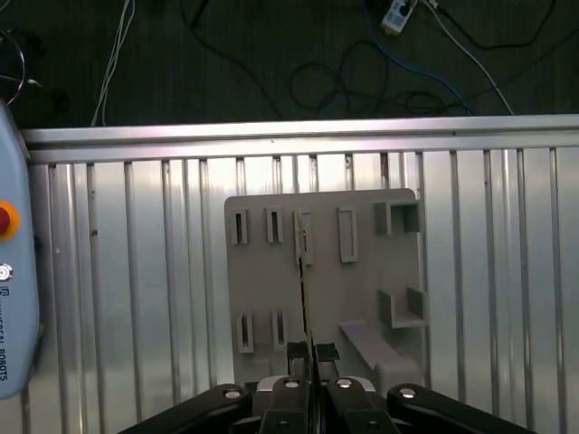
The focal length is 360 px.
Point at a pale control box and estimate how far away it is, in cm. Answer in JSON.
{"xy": [14, 299], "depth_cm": 33.8}
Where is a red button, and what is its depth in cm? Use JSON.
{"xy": [4, 220], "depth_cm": 32.8}
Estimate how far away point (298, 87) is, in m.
1.228
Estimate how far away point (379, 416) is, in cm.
9.3
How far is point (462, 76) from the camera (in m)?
1.263
